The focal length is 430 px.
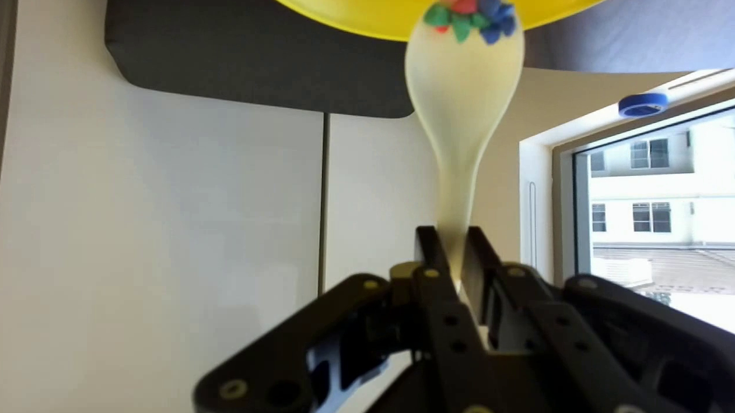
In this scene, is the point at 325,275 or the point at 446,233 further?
the point at 325,275

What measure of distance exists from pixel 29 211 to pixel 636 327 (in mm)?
1608

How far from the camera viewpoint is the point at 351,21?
218mm

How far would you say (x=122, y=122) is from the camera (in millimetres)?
1409

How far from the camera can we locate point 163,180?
143.3cm

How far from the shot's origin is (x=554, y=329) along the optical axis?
9.3cm

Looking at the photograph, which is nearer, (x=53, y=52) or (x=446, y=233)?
(x=446, y=233)

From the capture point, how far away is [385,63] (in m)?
1.353

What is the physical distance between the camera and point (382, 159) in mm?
1660

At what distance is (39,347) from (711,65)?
65.58 inches

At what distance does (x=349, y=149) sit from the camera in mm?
1635

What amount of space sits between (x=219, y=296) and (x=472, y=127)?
1467 millimetres

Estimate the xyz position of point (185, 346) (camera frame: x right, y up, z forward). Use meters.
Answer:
(-0.604, -0.468, 1.426)

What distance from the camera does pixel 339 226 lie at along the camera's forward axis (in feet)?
5.240

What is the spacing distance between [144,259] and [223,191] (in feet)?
1.080

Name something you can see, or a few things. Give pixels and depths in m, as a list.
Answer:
- white spoon (464, 113): 0.146 m

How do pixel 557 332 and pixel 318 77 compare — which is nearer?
pixel 557 332

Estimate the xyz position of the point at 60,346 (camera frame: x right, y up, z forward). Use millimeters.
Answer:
(-930, -426, 1300)
